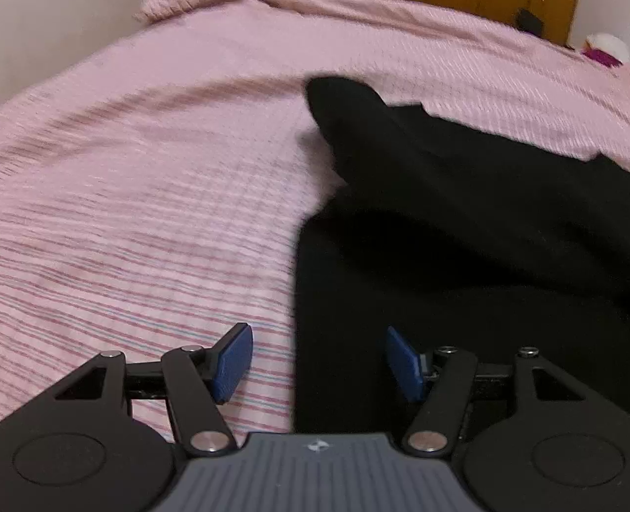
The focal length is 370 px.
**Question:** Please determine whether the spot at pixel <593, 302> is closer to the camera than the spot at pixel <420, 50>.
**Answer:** yes

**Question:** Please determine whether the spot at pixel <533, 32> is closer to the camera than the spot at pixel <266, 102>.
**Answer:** no

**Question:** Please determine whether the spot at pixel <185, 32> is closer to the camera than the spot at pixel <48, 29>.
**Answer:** yes

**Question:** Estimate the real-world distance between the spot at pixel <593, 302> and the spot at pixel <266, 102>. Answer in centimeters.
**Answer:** My estimate is 33.4 cm.

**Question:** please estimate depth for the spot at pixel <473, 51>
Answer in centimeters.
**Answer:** 70.1 cm or so.

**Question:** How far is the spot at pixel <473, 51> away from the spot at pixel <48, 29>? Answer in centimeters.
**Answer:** About 179.4 cm, straight-line.

